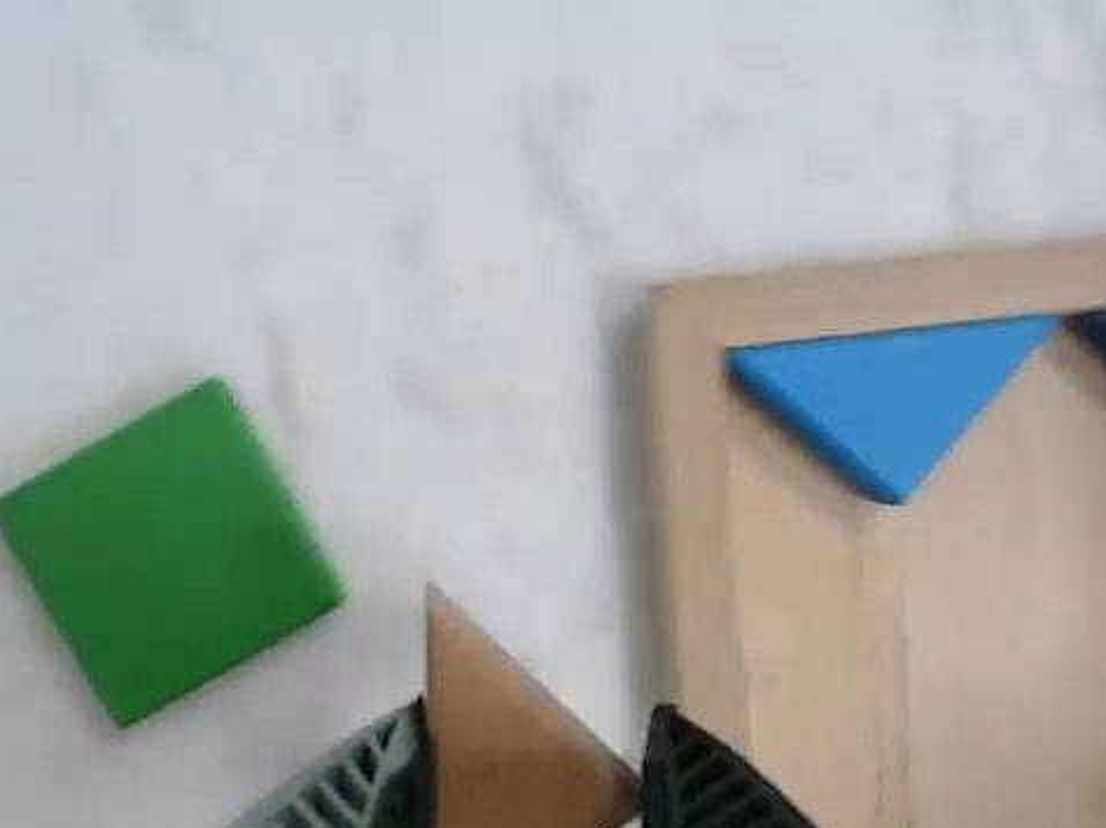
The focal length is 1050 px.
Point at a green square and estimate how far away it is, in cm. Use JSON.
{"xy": [166, 546], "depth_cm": 14.4}
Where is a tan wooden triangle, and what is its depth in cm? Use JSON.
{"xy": [495, 805], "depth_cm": 11.2}
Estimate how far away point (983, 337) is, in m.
0.149
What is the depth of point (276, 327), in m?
0.150
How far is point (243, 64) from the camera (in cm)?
14.6
